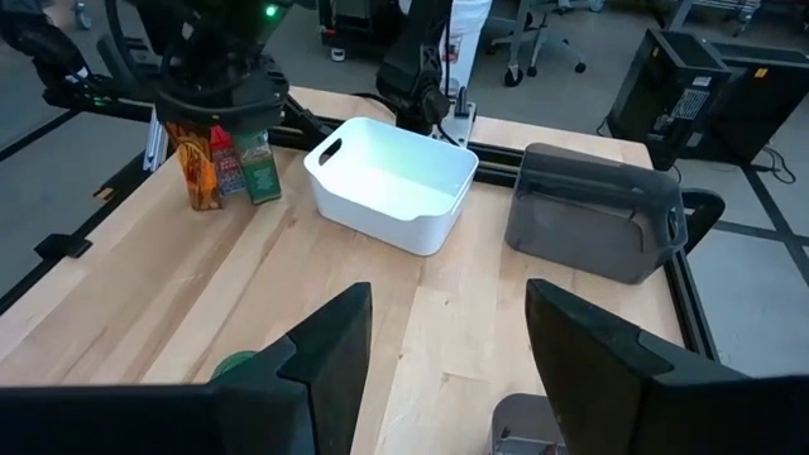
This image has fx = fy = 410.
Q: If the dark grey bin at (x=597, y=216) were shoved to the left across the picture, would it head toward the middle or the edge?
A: The middle
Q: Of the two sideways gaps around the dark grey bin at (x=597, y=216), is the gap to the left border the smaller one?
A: No
